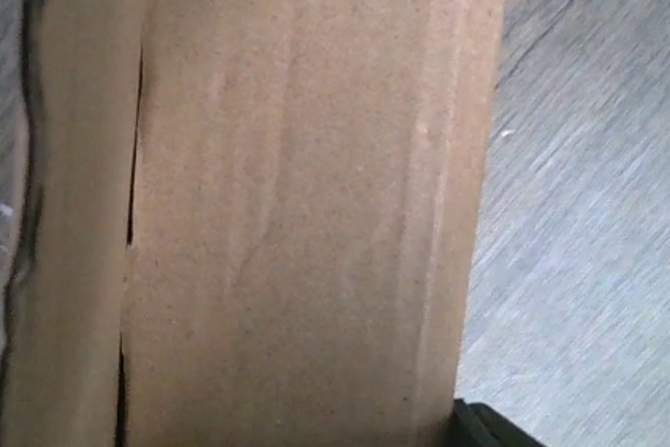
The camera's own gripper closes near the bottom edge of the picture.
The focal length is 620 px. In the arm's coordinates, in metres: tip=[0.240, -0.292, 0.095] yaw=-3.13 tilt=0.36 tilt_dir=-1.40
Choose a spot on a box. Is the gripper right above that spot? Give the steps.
Box: at (265, 7)
Where the gripper would land: (273, 440)
Offset right in the image: about 0.000 m
Offset up in the image: about 0.063 m
Image right, in the arm's axes = (cos(yaw), sin(yaw)) = (cos(-3.13), sin(-3.13)) = (-1.000, -0.012)
Image up, in the arm's axes = (-sin(yaw), cos(yaw)) = (0.012, -1.000)
Move = offset right * image right + offset up * image up = 0.000 * (-1.000, -0.012) + 0.063 * (0.012, -1.000) = (0.001, -0.063) m
New position = tip + move = (0.240, -0.292) + (0.001, -0.063) = (0.241, -0.355) m
Length of the move = sqrt(0.001^2 + (-0.063)^2) = 0.063 m
Lined up (within 0.02 m)? 0.063 >= 0.02, so no
